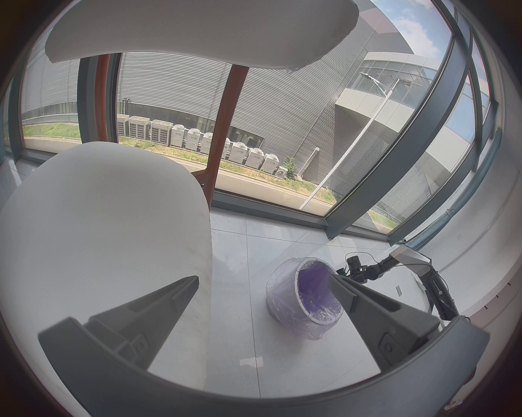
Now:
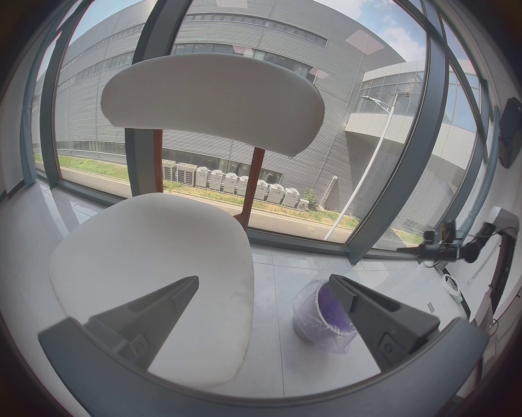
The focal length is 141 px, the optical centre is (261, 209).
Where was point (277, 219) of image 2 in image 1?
[254, 185]
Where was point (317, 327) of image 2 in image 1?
[291, 315]
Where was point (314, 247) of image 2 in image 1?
[292, 217]
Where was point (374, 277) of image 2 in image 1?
[349, 254]
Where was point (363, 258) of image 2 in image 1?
[340, 234]
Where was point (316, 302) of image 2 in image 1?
[295, 288]
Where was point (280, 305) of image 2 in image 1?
[253, 281]
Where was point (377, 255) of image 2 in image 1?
[354, 232]
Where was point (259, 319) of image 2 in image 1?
[229, 298]
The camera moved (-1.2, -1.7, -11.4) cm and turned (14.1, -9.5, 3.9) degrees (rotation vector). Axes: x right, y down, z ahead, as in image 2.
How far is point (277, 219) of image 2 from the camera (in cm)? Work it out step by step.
Match in image 1: (254, 185)
Lens distortion: small
With the camera's turn undone = (254, 185) rotated by (-14.1, 9.5, -3.9) degrees = (277, 220)
Parallax in y = 220 − 219 = 1 px, too small to triangulate
Depth by eye ≈ 87.3 cm
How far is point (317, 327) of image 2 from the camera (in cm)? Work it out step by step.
Match in image 1: (291, 315)
Lens distortion: too large to triangulate
Depth by eye ≈ 34.9 cm
